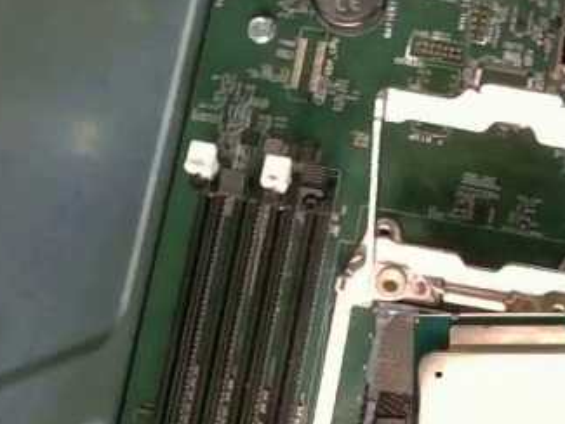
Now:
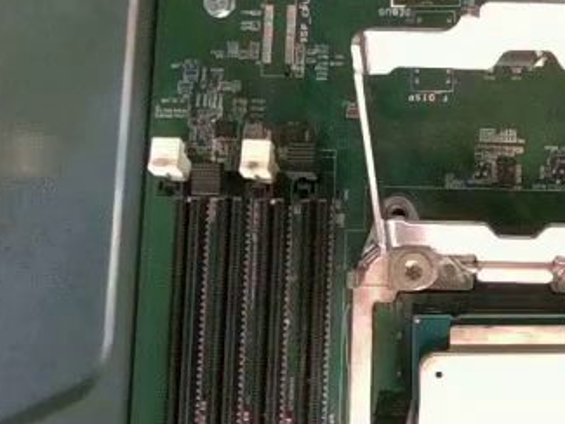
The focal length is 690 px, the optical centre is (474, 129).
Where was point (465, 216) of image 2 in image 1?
[440, 244]
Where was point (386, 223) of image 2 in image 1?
[375, 240]
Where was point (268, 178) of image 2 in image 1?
[283, 189]
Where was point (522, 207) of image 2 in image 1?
[489, 244]
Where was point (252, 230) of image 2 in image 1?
[260, 228]
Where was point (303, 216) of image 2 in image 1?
[305, 223]
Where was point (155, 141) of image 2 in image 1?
[194, 144]
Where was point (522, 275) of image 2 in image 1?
[480, 302]
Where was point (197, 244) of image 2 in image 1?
[211, 233]
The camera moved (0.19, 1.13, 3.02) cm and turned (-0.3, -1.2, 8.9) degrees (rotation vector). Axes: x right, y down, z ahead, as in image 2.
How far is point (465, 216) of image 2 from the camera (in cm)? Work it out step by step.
Same point in image 1: (440, 244)
Lens distortion: small
Corrected for the turn = (440, 244) rotated by (0.3, 1.2, -8.9) degrees = (472, 243)
Disparity in y = 243 − 216 = 27 px
Pixels from centre = 243 − 129 = 114 px
Depth = (focal length × move down − pixels from centre × move ahead) ÷ disparity = (690 × 1.13 − 114 × 3.02) ÷ 27 = (779.7 − 344.28) ÷ 27 = 435.42 ÷ 27 = 16.1 cm
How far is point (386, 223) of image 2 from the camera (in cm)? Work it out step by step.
Same point in image 1: (375, 240)
Lens distortion: small
Corrected for the turn = (375, 240) rotated by (0.3, 1.2, -8.9) degrees = (408, 249)
Disparity in y = 249 − 223 = 26 px
Pixels from centre = 249 − 129 = 120 px
Depth = (focal length × move down − pixels from centre × move ahead) ÷ disparity = (690 × 1.13 − 120 × 3.02) ÷ 26 = (779.7 − 362.4) ÷ 26 = 417.3 ÷ 26 = 16.1 cm
